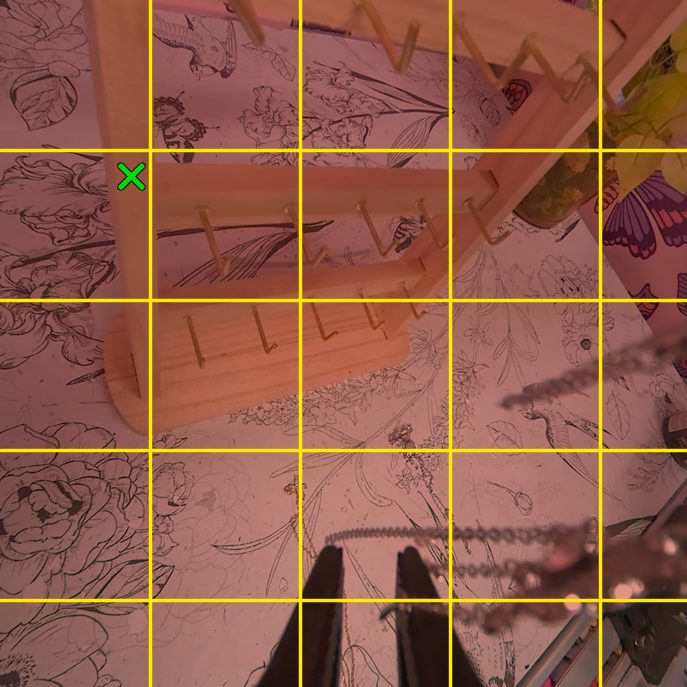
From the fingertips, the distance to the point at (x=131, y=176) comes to 135 mm.
